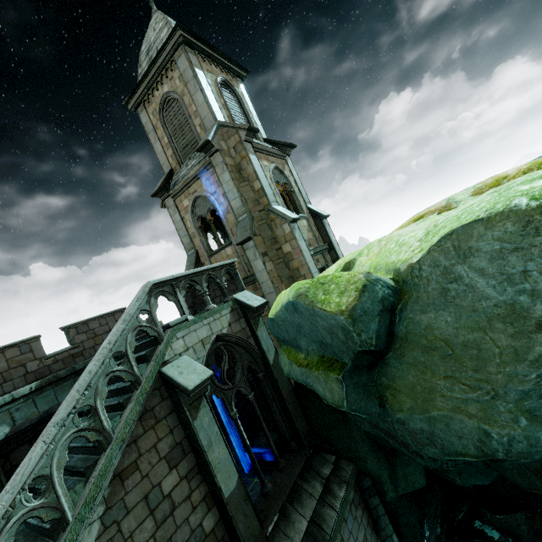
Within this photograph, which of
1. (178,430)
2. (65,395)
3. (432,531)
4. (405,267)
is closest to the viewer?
(405,267)

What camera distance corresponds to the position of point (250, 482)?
31.9 feet

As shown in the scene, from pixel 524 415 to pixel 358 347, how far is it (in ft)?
6.32

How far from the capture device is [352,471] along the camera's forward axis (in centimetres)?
870

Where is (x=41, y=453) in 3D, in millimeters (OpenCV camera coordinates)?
(-3632, 2883, 4281)

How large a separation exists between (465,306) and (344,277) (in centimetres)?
168

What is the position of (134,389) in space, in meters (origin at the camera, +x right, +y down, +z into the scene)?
(-2.97, 2.56, 5.88)

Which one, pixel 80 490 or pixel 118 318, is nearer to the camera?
pixel 80 490

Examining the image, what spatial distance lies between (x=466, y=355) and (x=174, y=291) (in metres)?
6.46

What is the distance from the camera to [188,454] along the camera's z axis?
6207 mm

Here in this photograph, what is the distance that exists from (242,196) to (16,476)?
11.3 meters

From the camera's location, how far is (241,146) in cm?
1303

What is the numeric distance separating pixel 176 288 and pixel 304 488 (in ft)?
22.1

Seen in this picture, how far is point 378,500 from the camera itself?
29.4 feet

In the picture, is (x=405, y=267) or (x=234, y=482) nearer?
(x=405, y=267)

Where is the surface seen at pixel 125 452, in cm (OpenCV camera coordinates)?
(-285, 356, 532)

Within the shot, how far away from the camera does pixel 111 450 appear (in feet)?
16.4

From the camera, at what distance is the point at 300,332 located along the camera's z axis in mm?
5816

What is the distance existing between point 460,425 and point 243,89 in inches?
780

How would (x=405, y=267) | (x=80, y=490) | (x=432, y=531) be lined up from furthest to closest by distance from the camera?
(x=432, y=531), (x=80, y=490), (x=405, y=267)

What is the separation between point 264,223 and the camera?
1301 centimetres

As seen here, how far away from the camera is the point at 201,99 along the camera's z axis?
45.0 ft

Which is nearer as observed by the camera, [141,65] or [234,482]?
[234,482]
